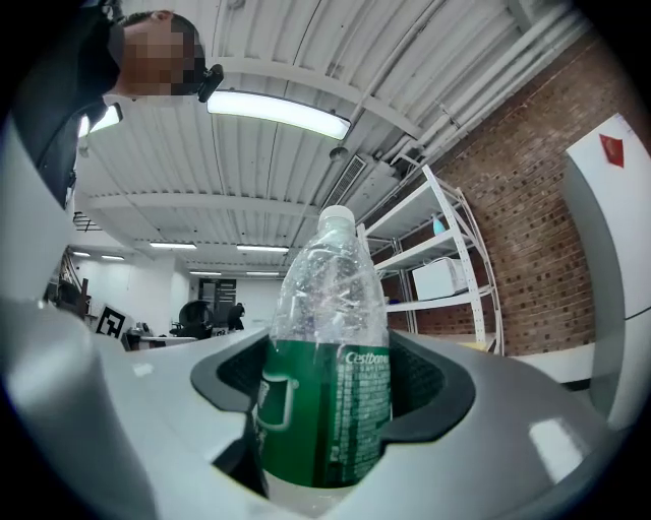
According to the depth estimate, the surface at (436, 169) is 1.42 m from the camera.
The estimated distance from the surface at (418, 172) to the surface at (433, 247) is 1.19 m.
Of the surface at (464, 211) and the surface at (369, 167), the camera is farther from the surface at (369, 167).
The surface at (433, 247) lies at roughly 1.00 m from the camera.
